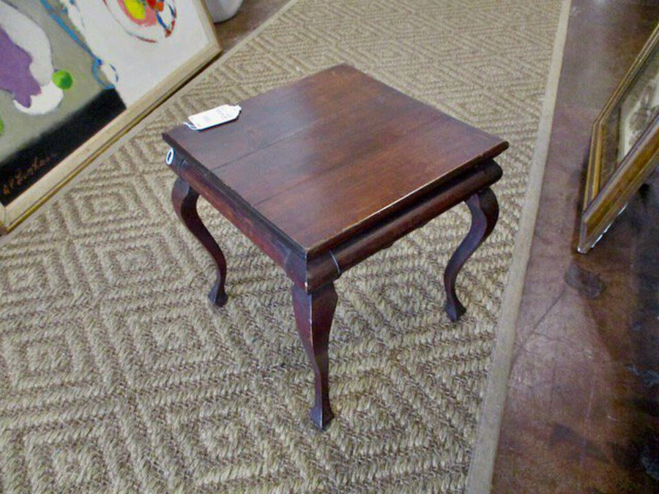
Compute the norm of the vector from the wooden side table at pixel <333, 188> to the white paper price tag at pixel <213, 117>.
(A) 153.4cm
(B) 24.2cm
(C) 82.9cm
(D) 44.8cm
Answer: B
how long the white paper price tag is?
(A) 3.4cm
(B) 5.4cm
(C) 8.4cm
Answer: C
